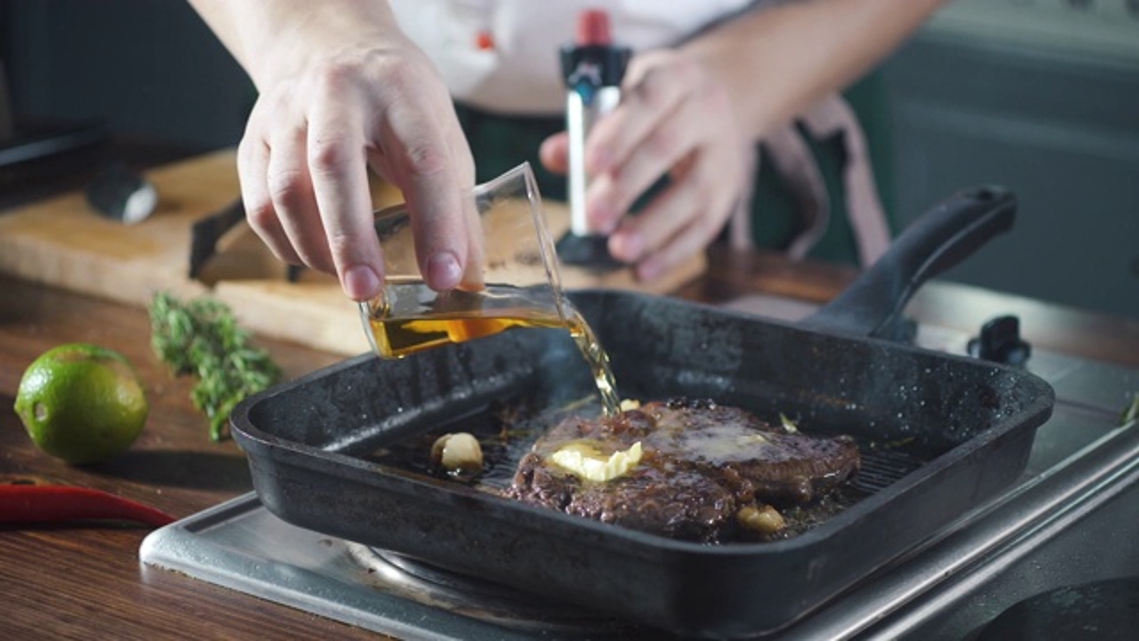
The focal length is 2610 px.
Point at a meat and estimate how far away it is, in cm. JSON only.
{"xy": [686, 472], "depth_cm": 114.1}
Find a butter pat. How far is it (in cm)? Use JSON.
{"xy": [597, 462], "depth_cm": 115.0}
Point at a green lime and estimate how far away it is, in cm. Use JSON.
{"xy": [82, 403], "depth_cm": 128.0}
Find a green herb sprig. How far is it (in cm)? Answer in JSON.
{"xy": [210, 355], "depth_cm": 140.9}
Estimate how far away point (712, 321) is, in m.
1.349
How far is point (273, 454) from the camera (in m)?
1.125
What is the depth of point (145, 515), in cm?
123.1
